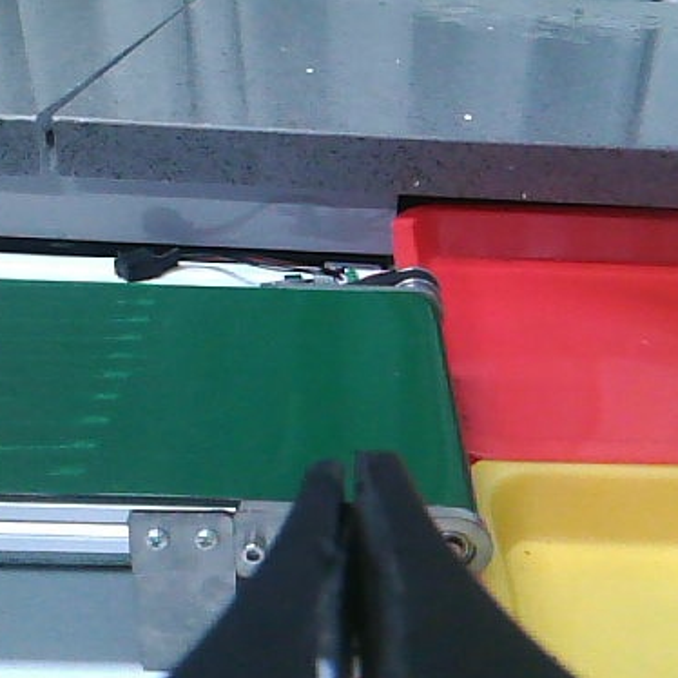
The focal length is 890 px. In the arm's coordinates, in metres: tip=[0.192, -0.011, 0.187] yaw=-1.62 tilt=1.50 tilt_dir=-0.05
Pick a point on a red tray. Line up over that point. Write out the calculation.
Red tray: at (677, 341)
Going straight down, the gripper lands: below the picture
Offset right in the picture ≈ 0.185 m
Offset up in the picture ≈ 0.357 m
Picture right, in the arm's axes = (cos(yaw), sin(yaw)) = (cos(-1.62), sin(-1.62)) = (-0.049, -0.999)
Picture up, in the arm's axes = (-sin(yaw), cos(yaw)) = (0.999, -0.049)
Move = offset right · picture right + offset up · picture up = 0.185 · (-0.049, -0.999) + 0.357 · (0.999, -0.049) = (0.348, -0.202) m
Goal = tip + move = (0.192, -0.011) + (0.348, -0.202) = (0.540, -0.213) m
Distance to move = √(0.348² + (-0.202)²) = 0.402 m
Lined up before moving (within 0.02 m)? 0.402 ≥ 0.02, so no
